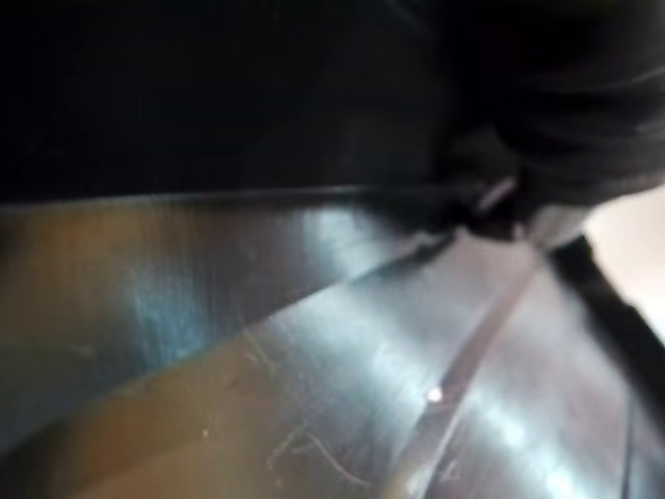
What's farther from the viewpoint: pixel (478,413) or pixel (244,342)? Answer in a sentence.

Between pixel (478,413) and pixel (244,342), the more distant from the lens is pixel (478,413).

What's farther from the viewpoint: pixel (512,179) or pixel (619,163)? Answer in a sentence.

Between pixel (512,179) and pixel (619,163), the more distant from the lens is pixel (512,179).

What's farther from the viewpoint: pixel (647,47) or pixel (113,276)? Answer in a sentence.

Between pixel (647,47) and pixel (113,276), the more distant from the lens is pixel (647,47).

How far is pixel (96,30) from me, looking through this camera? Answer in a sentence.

The distance between the lens and pixel (96,30) is 1.6 inches.

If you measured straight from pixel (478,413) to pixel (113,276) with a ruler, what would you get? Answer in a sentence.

The distance from pixel (478,413) to pixel (113,276) is 3.7 inches.

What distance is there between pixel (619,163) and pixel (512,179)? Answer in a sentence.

Pixel (512,179) lies at a distance from pixel (619,163) of about 1.5 inches.

